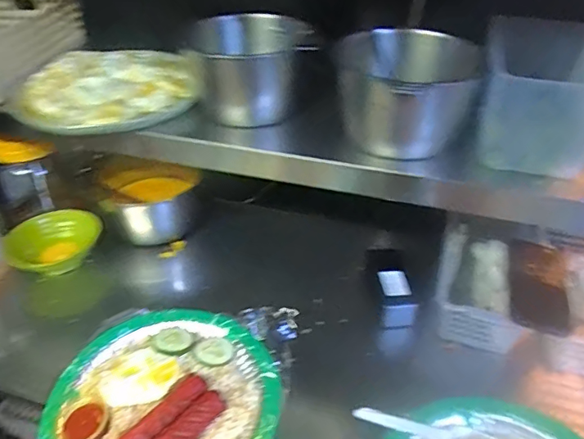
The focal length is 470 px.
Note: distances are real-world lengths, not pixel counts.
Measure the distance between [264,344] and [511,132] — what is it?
37.6cm

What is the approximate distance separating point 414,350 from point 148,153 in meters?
0.478

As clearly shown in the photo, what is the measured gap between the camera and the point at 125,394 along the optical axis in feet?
1.702

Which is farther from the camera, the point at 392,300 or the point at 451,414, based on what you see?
the point at 392,300

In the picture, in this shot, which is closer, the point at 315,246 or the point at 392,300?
the point at 392,300

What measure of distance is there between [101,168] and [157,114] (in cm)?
30.9

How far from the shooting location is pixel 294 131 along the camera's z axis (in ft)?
2.045

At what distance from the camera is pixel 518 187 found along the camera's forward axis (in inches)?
21.04

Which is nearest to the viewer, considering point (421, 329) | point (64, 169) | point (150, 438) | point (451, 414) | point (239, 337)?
point (150, 438)

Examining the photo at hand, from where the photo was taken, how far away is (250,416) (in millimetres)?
521

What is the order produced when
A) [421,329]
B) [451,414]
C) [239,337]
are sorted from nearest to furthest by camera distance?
1. [451,414]
2. [239,337]
3. [421,329]

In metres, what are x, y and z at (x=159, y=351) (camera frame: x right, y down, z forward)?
(-0.158, 0.158, 0.564)

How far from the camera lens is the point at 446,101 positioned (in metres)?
0.506

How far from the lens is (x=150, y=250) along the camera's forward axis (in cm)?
85.9

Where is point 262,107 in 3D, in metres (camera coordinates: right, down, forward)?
(-0.038, -0.141, 0.594)

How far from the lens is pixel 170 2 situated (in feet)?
2.303

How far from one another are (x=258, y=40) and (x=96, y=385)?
1.565 feet

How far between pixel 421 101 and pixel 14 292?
0.701 meters

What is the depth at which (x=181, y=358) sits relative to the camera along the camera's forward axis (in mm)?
561

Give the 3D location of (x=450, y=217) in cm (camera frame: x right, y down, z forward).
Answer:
(27.8, -0.4, 82.9)

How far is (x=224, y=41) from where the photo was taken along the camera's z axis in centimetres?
64.5

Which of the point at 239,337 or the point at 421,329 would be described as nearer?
the point at 239,337

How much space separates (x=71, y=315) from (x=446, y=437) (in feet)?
2.059
